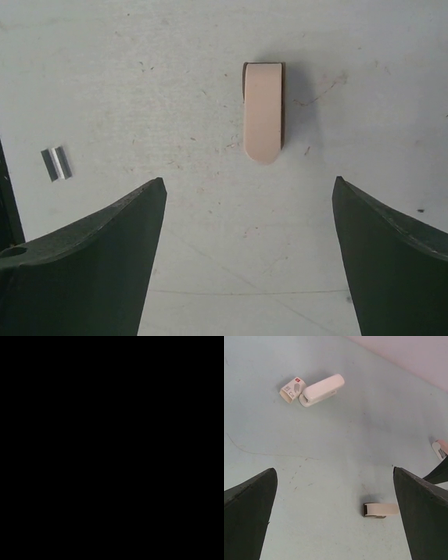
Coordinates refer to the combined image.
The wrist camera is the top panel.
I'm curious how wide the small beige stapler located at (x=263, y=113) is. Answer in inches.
roughly 0.9 inches

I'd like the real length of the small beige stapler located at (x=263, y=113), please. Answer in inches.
It's 2.4 inches long.

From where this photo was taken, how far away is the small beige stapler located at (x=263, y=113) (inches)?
8.0 inches from the camera.

